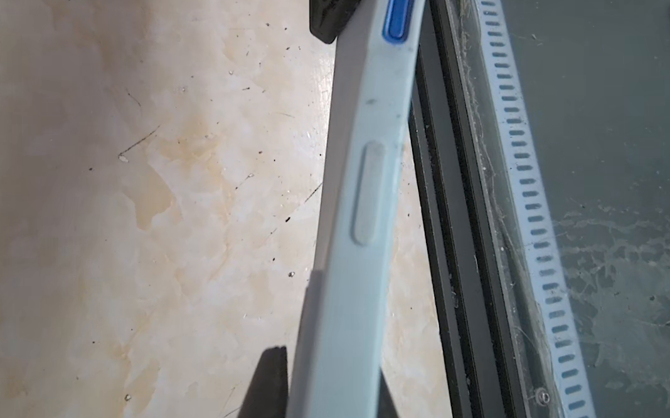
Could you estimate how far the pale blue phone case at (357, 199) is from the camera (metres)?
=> 0.068 m.
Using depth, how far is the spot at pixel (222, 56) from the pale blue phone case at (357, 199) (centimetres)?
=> 29.2 cm.
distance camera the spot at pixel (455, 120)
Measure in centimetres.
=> 39.2 cm.
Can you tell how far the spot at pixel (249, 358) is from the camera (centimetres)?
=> 30.5 cm.
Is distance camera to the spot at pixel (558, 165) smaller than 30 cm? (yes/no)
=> No.
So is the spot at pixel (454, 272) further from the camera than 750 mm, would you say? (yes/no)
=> No.
